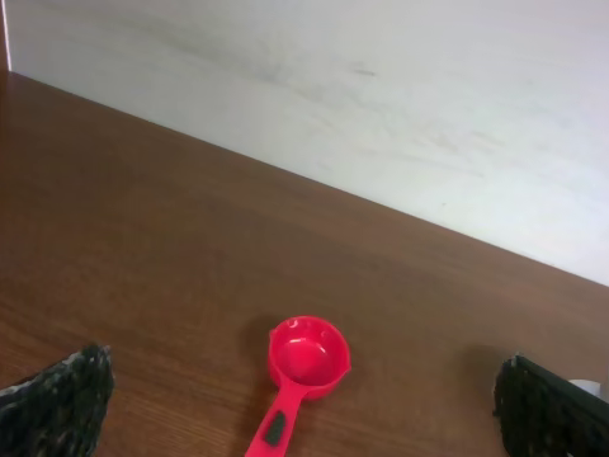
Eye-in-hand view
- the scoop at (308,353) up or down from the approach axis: down
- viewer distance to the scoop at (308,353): 31.2 centimetres
